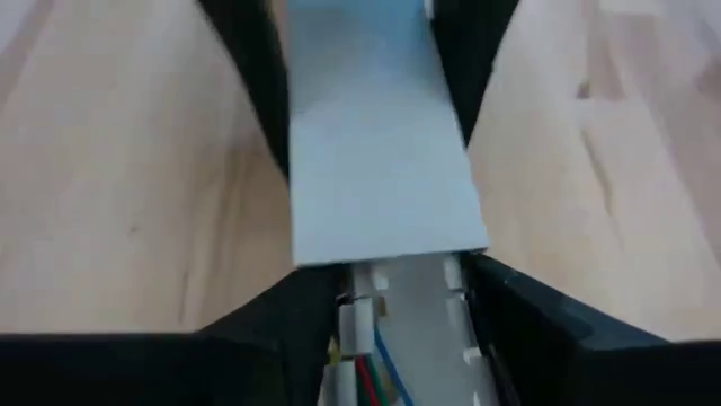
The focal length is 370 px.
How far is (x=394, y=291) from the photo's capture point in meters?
0.083

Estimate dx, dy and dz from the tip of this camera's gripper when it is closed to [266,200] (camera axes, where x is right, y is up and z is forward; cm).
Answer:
(-4.6, 2.2, 2.4)

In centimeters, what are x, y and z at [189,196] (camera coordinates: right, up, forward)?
(-6.3, 0.4, 13.2)

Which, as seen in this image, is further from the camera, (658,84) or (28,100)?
(658,84)

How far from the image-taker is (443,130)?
9.0 cm

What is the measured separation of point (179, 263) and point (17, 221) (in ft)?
0.192

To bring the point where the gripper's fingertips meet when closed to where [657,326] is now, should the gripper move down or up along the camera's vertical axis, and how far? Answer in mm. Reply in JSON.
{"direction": "down", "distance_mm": 22}

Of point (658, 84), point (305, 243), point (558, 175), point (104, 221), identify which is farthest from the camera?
point (658, 84)

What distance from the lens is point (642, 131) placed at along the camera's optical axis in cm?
16.1

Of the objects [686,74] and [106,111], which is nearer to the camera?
[106,111]

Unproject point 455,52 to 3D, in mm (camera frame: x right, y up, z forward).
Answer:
(24, 41, 95)

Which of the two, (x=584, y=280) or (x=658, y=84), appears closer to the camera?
(x=584, y=280)

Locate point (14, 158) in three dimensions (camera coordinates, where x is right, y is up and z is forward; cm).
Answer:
(-12.9, 1.8, 13.3)

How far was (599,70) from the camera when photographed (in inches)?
6.91

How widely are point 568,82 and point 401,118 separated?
0.402 ft

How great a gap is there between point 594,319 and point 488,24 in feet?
0.224

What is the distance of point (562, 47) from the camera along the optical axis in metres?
0.180

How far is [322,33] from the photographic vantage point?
104 mm

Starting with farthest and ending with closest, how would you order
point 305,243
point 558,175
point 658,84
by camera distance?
point 658,84, point 558,175, point 305,243

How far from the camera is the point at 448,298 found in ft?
0.271

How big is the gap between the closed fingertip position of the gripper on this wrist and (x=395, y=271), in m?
0.026

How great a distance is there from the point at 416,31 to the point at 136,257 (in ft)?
0.377

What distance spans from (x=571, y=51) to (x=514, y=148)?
7.2cm

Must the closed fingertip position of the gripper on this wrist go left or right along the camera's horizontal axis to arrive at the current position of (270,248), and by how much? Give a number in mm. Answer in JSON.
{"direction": "left", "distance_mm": 42}

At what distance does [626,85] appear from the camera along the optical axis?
173 millimetres

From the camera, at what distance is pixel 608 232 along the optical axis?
0.138 meters

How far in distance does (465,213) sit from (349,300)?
0.032 m
